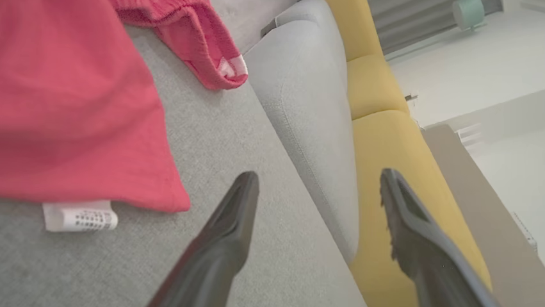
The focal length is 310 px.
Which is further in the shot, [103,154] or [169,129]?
[169,129]

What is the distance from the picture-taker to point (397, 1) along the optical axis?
330.7 cm

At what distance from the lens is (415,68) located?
2830mm

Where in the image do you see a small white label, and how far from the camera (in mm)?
(81, 218), 157 mm

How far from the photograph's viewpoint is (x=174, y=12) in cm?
25.1

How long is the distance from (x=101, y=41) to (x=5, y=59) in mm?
45

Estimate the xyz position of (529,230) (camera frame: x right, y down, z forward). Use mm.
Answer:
(1205, 365, 1305)

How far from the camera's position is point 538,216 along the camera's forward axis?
4.393 ft

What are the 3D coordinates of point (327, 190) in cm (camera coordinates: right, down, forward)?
(13.7, 9.2, 76.8)

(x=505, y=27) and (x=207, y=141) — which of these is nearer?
(x=207, y=141)

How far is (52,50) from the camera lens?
14.7 cm

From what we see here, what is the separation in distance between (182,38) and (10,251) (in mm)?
191

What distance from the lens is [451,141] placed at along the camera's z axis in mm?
1719

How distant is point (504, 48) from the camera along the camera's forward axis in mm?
2369

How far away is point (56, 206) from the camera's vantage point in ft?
0.51

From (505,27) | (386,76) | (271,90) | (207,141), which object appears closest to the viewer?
(207,141)

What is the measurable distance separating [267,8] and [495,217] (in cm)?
184.9

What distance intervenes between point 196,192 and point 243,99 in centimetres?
17.2
